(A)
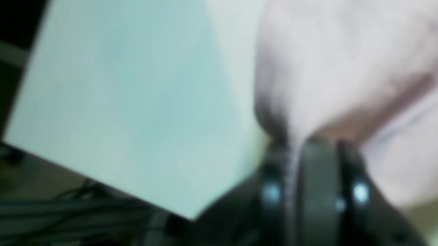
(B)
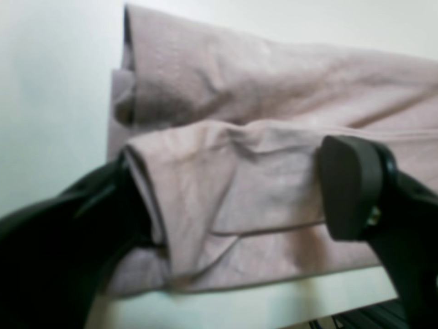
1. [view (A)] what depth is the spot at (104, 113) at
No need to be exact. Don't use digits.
twenty-seven centimetres
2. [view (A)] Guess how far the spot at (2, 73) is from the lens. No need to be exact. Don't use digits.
one hundred thirty centimetres
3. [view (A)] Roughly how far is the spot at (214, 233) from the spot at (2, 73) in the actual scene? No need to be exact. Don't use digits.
one hundred thirty-three centimetres
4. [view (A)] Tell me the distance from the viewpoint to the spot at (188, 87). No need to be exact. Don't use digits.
twenty-six centimetres
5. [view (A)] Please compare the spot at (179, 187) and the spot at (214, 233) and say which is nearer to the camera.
the spot at (214, 233)
